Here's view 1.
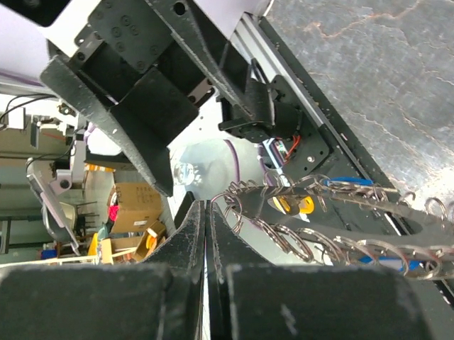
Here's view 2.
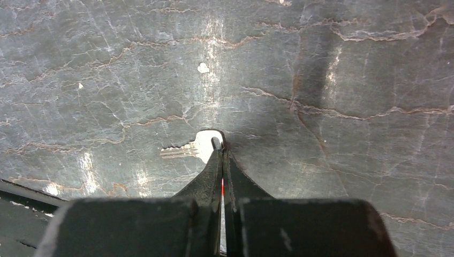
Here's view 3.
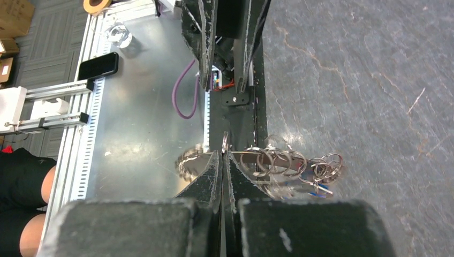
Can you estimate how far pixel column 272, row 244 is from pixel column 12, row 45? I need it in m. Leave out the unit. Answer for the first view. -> 0.637
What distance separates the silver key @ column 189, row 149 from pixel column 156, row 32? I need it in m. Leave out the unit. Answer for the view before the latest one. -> 0.078
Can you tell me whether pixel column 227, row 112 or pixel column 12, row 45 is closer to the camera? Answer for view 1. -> pixel column 227, row 112
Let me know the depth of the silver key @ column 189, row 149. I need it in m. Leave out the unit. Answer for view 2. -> 0.163
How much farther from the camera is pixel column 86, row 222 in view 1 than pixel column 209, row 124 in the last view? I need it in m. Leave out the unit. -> 4.943
